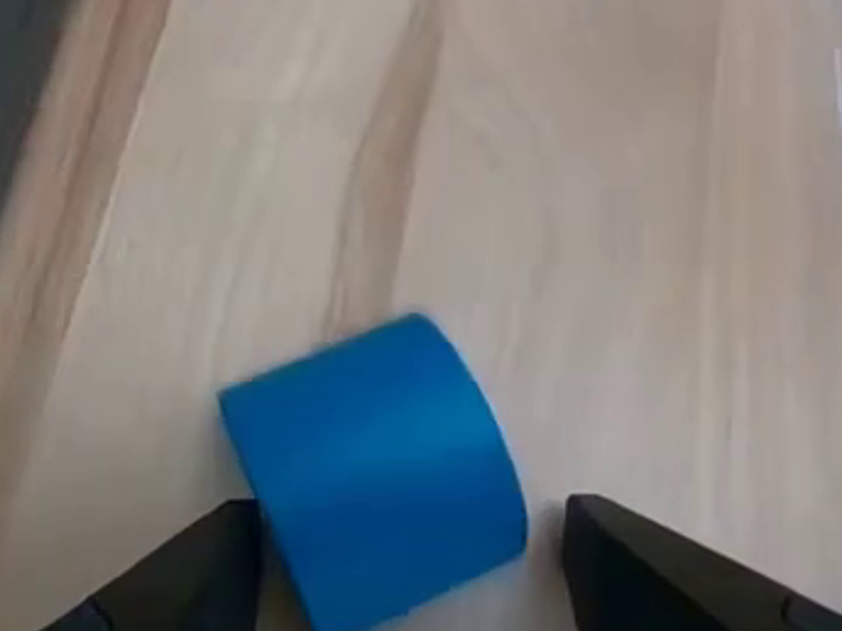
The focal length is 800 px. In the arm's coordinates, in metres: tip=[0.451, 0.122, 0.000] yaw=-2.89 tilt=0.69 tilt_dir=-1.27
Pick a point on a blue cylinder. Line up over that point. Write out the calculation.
Blue cylinder: at (375, 475)
Spot straight below the gripper: (413, 529)
Gap right in the image ~ -0.005 m
Gap up in the image ~ 0.004 m
Image right, in the arm's axes = (cos(yaw), sin(yaw)) = (cos(-2.89), sin(-2.89)) = (-0.969, -0.249)
Image up, in the arm's axes = (-sin(yaw), cos(yaw)) = (0.249, -0.969)
Move = gap right * image right + gap up * image up = -0.005 * (-0.969, -0.249) + 0.004 * (0.249, -0.969) = (0.006, -0.003) m
Target = tip + move = (0.451, 0.122) + (0.006, -0.003) = (0.457, 0.119) m
Length of the move = sqrt(0.006**2 + (-0.003)**2) = 0.007 m
Already lined up (within 0.02 m)? 0.007 < 0.02, so yes
